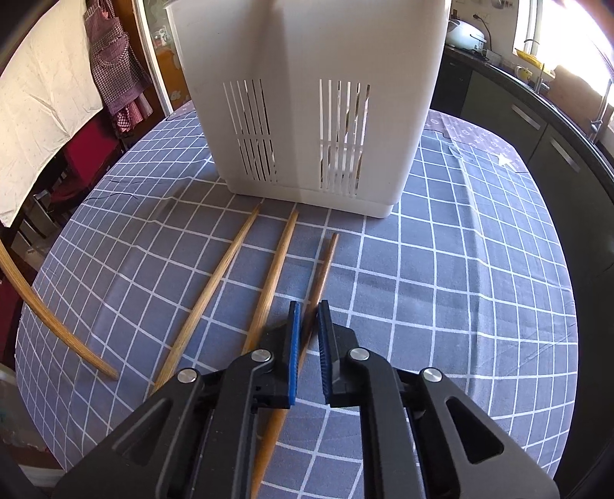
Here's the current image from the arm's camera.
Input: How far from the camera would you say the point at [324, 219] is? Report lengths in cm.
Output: about 16.5 centimeters
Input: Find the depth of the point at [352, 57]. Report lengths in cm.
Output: about 7.4 centimeters
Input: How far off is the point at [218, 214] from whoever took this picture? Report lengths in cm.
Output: about 17.4 centimeters
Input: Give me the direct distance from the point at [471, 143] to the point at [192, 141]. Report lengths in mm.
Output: about 359 millimeters
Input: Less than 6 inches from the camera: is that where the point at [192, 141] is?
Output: no
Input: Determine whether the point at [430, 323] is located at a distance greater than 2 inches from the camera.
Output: yes
